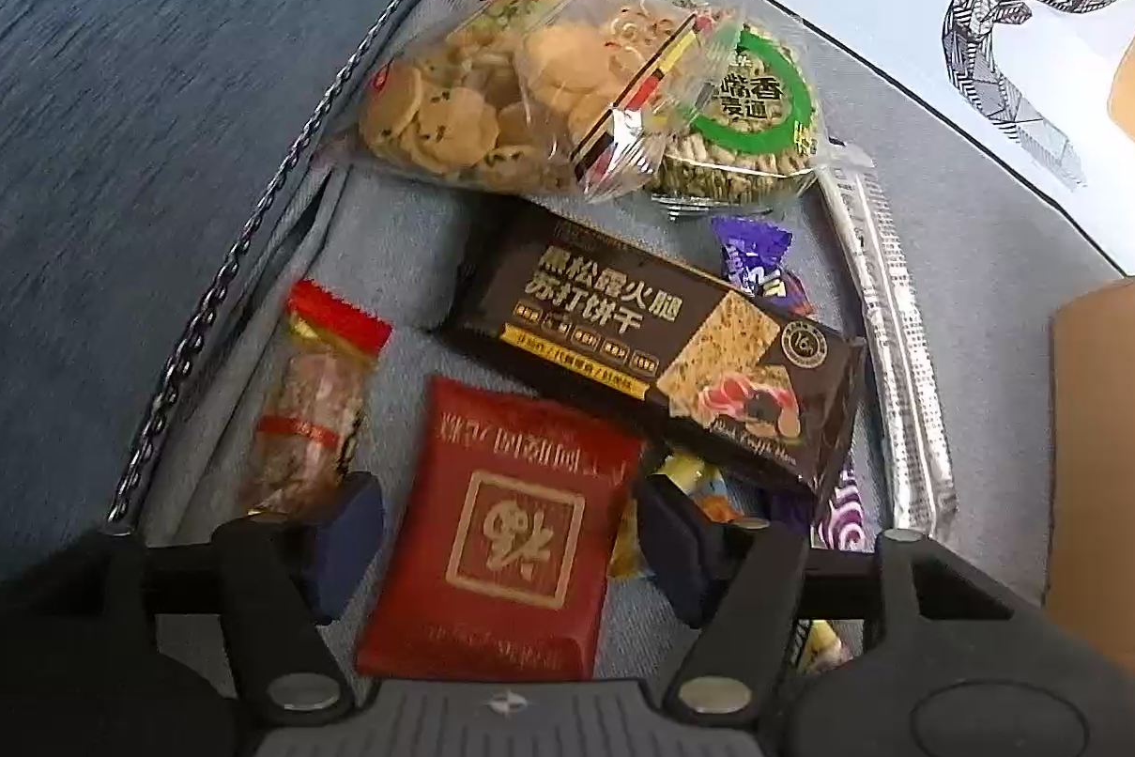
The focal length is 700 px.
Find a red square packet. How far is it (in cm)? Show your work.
Pixel: (493, 589)
Edge pixels: (402, 525), (605, 570)
Size in the image = sqrt((605 - 402)^2 + (570 - 525)^2) = 208 px
True size ≈ 5.0 cm
Distance = focal length * true size / size in the image = 700 * 5.0 / 208 = 16.8 cm
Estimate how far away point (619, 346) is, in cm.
16.9
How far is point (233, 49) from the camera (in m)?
0.103
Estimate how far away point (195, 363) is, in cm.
14.1
